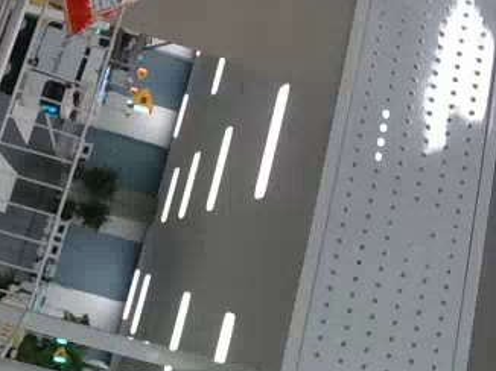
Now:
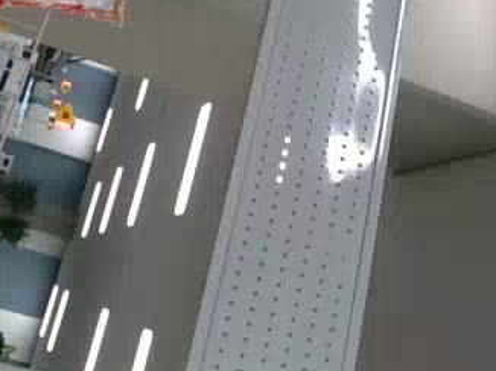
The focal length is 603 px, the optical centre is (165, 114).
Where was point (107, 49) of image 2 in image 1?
[185, 28]
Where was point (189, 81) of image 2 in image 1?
[269, 59]
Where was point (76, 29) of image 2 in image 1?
[154, 10]
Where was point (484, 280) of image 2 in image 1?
out of view
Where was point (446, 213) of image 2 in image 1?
out of view
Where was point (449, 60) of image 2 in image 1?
out of view
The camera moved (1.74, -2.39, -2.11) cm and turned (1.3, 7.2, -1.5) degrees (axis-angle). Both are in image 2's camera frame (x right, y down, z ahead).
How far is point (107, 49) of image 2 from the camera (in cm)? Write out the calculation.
Match in image 1: (185, 28)
Lens distortion: small
With the camera's turn undone = (185, 28) rotated by (-1.3, -7.2, 1.5) degrees = (111, 41)
Parallax in y = 41 - 49 = -8 px, too small to triangulate
Depth by eye ~ 236.1 cm
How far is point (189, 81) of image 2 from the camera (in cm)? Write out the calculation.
Match in image 1: (269, 59)
Lens distortion: small
With the camera's turn undone = (269, 59) rotated by (-1.3, -7.2, 1.5) degrees = (193, 75)
Parallax in y = 75 - 81 = -6 px, too small to triangulate
Depth by eye ~ 244.7 cm
